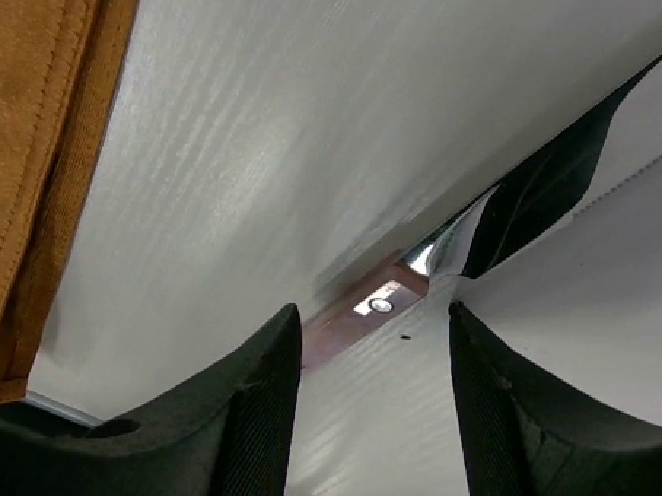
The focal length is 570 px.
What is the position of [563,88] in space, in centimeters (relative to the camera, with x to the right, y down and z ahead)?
(4.1, -2.8, 9.5)

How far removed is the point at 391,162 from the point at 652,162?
1.98 inches

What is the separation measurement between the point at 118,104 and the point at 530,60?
0.086m

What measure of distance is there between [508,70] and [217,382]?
71 millimetres

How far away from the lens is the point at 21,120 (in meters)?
0.133

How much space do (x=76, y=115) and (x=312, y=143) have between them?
53 mm

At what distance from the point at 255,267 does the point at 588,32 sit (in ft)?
0.336

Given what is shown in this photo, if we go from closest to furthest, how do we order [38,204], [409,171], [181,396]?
[181,396]
[409,171]
[38,204]

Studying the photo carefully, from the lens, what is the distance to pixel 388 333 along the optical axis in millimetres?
167

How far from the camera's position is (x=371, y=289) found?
144 millimetres

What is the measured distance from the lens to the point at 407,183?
12.1 cm

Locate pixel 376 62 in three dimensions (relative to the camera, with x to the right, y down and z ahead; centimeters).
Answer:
(0.8, -3.4, 10.1)

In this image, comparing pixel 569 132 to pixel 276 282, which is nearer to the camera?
pixel 569 132

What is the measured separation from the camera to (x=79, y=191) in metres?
0.149

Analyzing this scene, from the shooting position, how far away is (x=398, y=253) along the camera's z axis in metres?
0.137

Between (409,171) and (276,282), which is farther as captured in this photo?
(276,282)

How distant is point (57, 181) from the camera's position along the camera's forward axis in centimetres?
14.8

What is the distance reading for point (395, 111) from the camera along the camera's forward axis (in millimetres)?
108

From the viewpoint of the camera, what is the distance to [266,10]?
0.327ft

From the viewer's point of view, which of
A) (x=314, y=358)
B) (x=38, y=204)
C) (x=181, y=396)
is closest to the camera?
(x=181, y=396)

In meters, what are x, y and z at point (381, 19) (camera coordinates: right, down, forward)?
(0.009, -0.039, 0.095)

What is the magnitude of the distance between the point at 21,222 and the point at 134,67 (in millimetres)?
65
